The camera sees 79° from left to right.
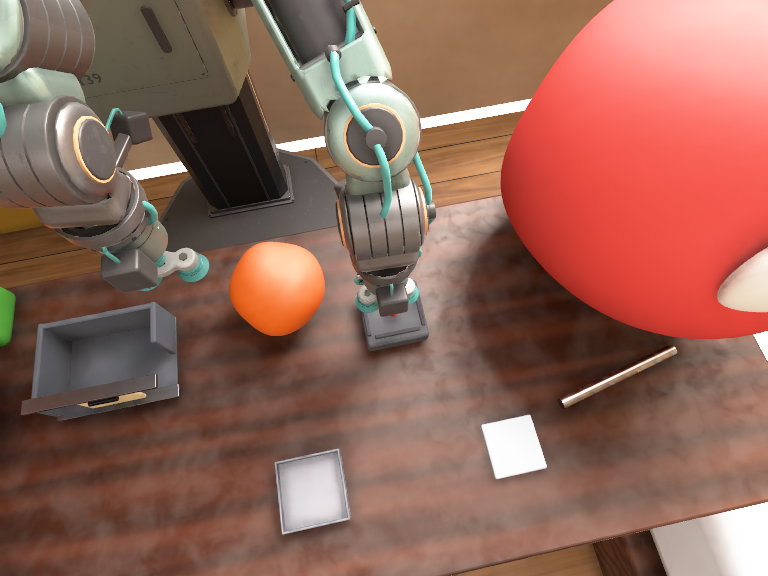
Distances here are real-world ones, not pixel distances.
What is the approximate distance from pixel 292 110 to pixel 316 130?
0.134 meters

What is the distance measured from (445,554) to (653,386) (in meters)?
0.365

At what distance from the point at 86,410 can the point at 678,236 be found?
29.16 inches

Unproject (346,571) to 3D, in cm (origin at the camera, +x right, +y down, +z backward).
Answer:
(-4.6, 35.0, -57.5)

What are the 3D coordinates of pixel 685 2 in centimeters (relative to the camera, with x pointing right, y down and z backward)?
(25.0, -23.6, -38.5)

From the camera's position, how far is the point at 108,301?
2.376 ft

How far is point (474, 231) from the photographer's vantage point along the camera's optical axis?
29.70 inches

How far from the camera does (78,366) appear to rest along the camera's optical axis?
0.677 meters

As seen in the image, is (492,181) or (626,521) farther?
(492,181)

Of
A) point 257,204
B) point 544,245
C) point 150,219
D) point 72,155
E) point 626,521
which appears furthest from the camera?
point 257,204

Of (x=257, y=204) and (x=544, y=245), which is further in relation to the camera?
(x=257, y=204)

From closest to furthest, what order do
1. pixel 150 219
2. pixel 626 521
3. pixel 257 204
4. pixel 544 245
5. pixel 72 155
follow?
pixel 72 155, pixel 150 219, pixel 544 245, pixel 626 521, pixel 257 204

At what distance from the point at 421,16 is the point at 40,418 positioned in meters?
1.374

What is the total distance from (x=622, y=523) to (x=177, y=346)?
65.2 cm

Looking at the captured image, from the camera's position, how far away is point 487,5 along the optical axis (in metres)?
1.403

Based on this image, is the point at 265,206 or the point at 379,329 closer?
the point at 379,329

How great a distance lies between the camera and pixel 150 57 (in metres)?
0.655

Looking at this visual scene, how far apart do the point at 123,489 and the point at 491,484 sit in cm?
48.7

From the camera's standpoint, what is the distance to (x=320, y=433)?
639mm

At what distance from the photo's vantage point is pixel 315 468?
2.016 feet

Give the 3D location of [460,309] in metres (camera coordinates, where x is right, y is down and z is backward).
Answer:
(0.116, 0.032, -0.703)

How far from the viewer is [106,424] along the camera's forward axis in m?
0.652

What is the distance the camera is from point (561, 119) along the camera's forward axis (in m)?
0.444
